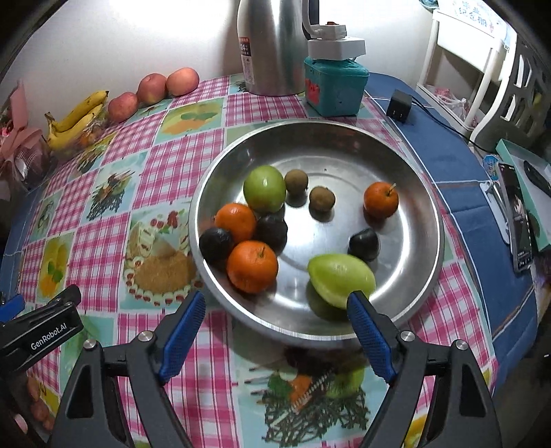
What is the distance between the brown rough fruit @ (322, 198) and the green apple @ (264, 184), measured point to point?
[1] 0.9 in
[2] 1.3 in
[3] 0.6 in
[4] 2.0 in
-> 4
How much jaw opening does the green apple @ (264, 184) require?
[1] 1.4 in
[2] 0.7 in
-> 1
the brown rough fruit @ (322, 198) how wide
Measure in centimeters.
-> 2.3 cm.
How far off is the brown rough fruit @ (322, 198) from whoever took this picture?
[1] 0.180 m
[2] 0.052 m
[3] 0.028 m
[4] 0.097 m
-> 1
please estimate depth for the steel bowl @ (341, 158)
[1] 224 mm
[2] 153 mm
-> 1
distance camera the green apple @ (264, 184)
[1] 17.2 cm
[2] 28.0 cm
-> 1
